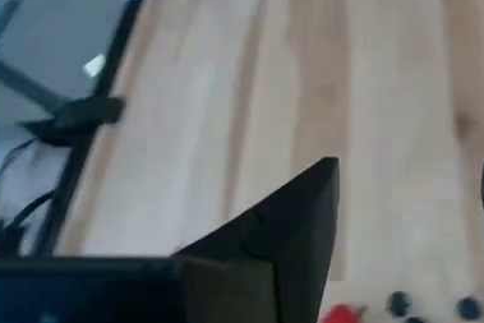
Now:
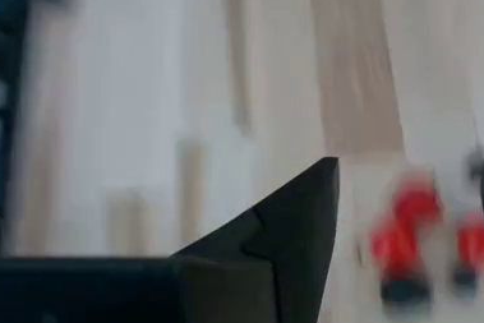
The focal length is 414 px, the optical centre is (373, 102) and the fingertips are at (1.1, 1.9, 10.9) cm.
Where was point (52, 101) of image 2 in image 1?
[91, 197]
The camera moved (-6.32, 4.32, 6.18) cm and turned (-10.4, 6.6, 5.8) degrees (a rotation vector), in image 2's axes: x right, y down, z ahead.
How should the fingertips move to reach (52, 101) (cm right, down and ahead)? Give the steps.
Same point in image 1: (91, 197)
Lens distortion: small
Without the rotation = (91, 197) rotated by (10.4, -6.6, -5.8) degrees = (34, 157)
Parallax in y = 157 − 101 = 56 px
Pixels from centre = 157 − 102 = 55 px
Depth = (focal length × move down − pixels from centre × move ahead) / parallax = (414 × 4.32 − 55 × 6.18) / 56 = (1788.48 − 339.9) / 56 = 1448.58 / 56 = 25.9 cm
Right of the camera ≈ -20.3 cm
Down from the camera ≈ -0.1 cm
From the fingertips = (right, down, depth) − fingertips = (-20.3, -0.1, 25.9) − (1.1, 1.9, 10.9) = (-21.4, -2.0, 15.0) cm
Between the fingers? no
